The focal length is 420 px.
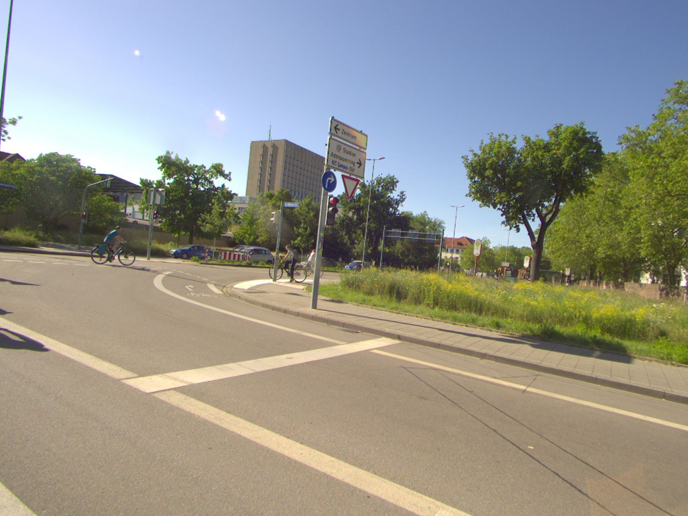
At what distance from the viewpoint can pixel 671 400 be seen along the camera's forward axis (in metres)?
6.76

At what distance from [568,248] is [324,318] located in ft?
164

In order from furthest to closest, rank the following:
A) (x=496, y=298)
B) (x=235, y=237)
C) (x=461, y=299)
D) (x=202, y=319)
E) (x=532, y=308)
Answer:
1. (x=235, y=237)
2. (x=496, y=298)
3. (x=461, y=299)
4. (x=532, y=308)
5. (x=202, y=319)

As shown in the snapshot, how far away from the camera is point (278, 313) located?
1153 centimetres

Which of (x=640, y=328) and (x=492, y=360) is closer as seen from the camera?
(x=492, y=360)

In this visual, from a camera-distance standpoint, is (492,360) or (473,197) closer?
(492,360)

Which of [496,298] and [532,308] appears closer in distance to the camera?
[532,308]

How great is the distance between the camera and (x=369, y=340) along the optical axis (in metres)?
9.04

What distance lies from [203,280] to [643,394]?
15.3m

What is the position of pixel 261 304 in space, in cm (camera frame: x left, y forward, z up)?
(239, 1248, -131)

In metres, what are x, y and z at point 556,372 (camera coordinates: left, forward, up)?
(-3.99, 7.74, -2.06)

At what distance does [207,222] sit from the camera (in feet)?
171

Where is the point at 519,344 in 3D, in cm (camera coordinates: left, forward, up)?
(-416, 984, -197)

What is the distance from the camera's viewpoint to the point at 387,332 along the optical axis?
9856 mm

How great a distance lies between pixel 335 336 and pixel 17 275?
9.96 m

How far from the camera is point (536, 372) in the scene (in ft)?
25.8

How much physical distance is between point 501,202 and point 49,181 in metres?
37.7

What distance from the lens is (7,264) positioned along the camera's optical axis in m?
14.9

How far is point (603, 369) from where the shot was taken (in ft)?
26.7

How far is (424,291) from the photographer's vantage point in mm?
14503

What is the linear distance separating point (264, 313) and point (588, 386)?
24.8 ft

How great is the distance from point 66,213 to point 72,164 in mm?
8294

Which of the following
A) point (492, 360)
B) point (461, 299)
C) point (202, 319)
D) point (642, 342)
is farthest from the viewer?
point (461, 299)
